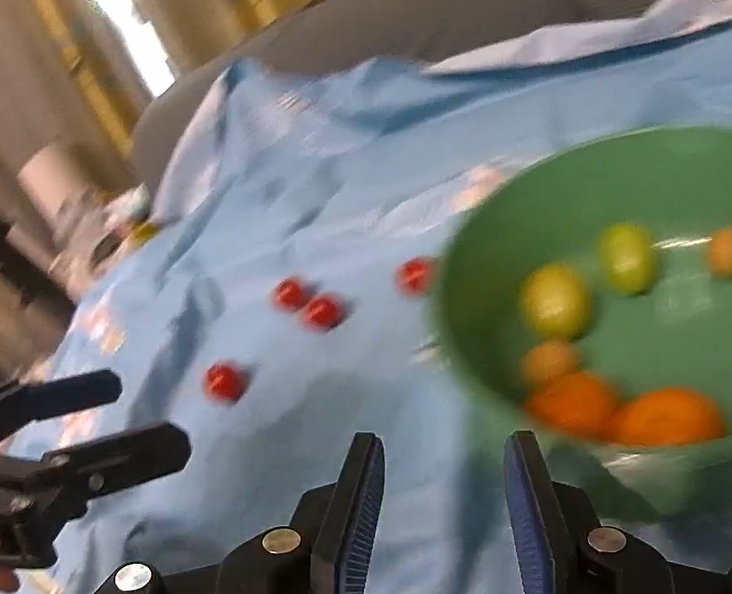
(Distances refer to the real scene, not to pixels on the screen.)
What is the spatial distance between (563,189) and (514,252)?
0.047m

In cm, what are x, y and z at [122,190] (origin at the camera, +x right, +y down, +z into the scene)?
(-73.0, -31.3, 135.1)

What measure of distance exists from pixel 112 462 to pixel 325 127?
0.600 m

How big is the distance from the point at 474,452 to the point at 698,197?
0.185 metres

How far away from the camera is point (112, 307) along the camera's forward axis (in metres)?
0.566

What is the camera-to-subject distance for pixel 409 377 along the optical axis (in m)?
0.292

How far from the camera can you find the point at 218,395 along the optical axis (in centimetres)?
35.2

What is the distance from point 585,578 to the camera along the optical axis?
0.066m

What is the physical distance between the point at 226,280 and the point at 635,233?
0.361 metres

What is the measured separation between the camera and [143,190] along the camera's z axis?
0.854 metres

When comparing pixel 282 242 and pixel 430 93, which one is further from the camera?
pixel 430 93

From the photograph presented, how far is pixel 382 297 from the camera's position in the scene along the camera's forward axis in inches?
14.39

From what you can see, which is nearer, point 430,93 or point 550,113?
point 550,113

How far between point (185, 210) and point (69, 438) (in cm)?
45.1

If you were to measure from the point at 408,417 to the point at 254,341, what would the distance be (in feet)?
0.647

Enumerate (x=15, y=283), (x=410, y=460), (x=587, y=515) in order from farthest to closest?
(x=15, y=283) → (x=410, y=460) → (x=587, y=515)

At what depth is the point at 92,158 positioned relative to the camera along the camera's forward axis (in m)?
1.289

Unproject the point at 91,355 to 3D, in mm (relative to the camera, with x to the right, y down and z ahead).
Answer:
(-329, 65, 532)

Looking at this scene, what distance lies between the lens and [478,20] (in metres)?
0.561

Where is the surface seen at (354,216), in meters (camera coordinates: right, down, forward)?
(-0.010, -0.067, 0.423)

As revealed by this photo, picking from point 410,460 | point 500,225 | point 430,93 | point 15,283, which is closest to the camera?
point 410,460

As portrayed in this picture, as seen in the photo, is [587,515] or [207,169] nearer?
[587,515]

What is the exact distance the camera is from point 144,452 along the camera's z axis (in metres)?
0.148
